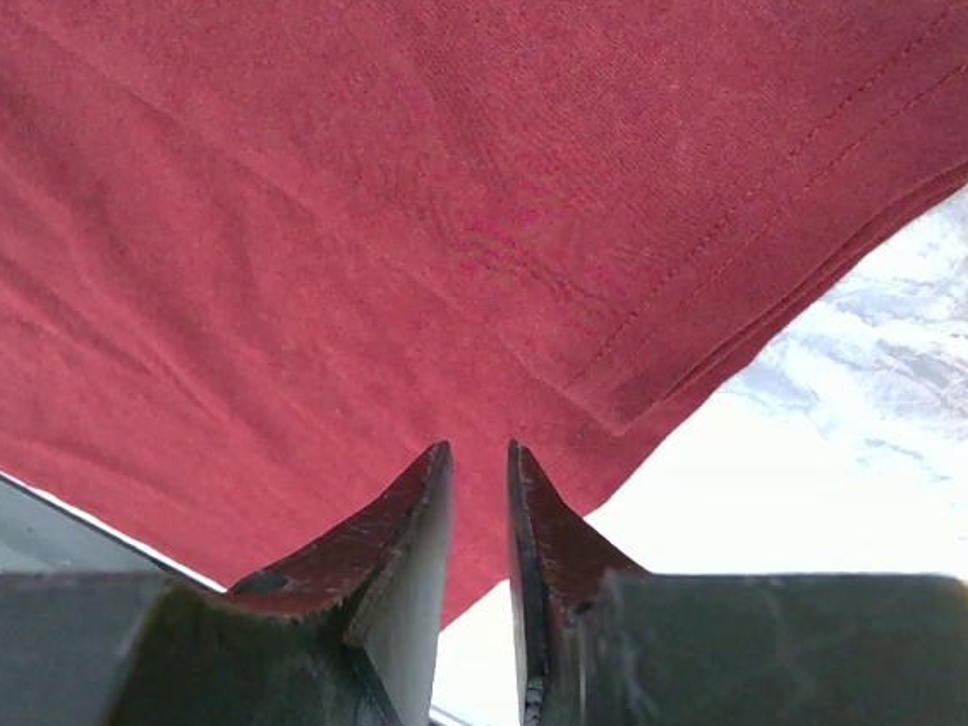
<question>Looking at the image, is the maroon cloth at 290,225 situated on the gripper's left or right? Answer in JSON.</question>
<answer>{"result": "left"}</answer>
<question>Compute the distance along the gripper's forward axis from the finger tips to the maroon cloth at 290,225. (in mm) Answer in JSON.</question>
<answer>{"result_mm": 61}</answer>
